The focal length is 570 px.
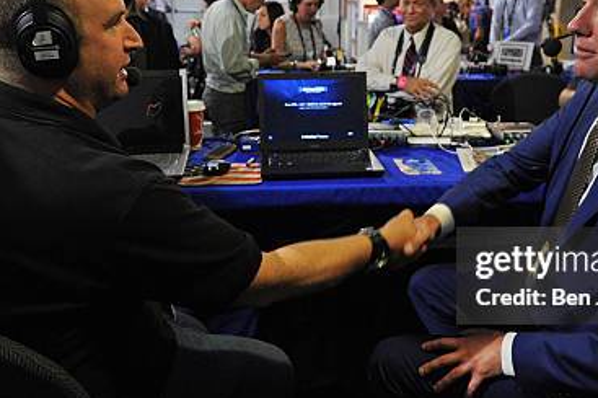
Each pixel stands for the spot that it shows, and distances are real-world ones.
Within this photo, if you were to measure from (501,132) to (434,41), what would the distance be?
147 cm

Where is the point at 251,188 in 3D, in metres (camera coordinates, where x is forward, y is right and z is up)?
(2.05, -0.16, 0.04)

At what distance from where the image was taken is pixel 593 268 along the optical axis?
1.28m

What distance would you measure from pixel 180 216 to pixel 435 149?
165cm

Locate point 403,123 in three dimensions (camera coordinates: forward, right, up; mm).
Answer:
(2890, 536, 389)

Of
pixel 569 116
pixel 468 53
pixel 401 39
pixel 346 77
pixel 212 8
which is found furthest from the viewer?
pixel 468 53

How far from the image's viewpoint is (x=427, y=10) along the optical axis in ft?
12.1

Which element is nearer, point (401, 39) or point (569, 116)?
point (569, 116)

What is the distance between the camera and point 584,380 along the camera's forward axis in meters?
1.14

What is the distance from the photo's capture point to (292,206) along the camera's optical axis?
208 centimetres

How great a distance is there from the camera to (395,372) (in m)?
1.52

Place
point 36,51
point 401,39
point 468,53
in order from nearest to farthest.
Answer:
point 36,51, point 401,39, point 468,53

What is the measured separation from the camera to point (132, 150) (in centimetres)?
229

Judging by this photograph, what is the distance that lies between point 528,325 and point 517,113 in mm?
2414

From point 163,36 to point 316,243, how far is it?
2.76 metres

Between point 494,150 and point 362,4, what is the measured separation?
7.06 m

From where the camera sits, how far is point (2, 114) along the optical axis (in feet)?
3.56

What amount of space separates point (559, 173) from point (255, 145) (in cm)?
138

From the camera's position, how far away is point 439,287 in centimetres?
168

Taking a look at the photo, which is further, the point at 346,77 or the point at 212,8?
the point at 212,8

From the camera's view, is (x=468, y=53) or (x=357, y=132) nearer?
(x=357, y=132)

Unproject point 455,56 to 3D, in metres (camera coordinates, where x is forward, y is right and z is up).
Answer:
(3.69, 1.04, 0.95)

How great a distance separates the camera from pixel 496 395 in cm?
133
